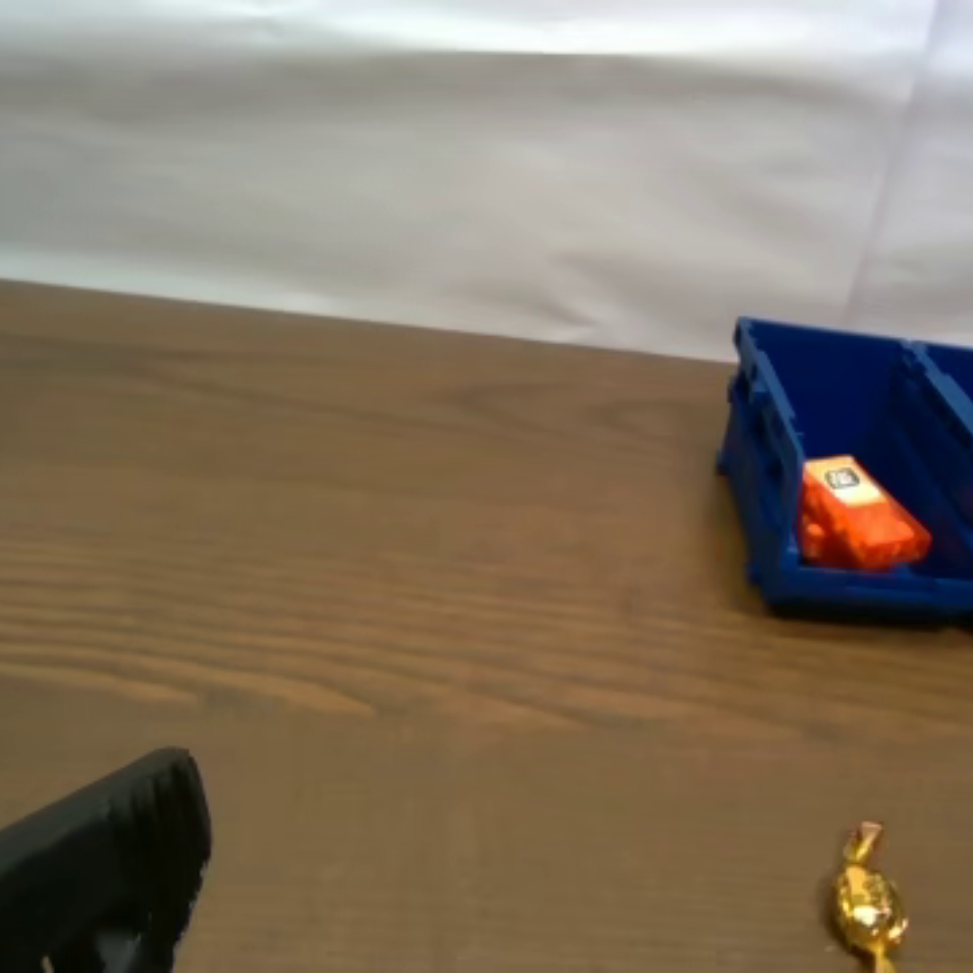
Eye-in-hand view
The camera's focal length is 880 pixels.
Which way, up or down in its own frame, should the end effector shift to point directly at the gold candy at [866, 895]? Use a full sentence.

For pointing at the gold candy at [866, 895], the required vertical shift in the gripper's own frame is down.

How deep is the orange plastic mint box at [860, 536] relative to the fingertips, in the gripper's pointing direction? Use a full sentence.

In the pointing direction, the distance still to close between the jaws and the orange plastic mint box at [860, 536] is 27.1 cm.

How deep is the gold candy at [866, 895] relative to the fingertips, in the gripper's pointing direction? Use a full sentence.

In the pointing direction, the distance still to close between the jaws and the gold candy at [866, 895] is 11.8 cm.

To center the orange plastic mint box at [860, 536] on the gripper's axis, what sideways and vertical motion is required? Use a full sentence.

In the end effector's frame, pointing the fingers straight at the orange plastic mint box at [860, 536] calls for a shift of 9.2 cm to the right and 11.7 cm down.

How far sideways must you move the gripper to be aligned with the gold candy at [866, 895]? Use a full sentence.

Laterally, the gold candy at [866, 895] lies away from the gripper tips by 7.0 cm to the right.

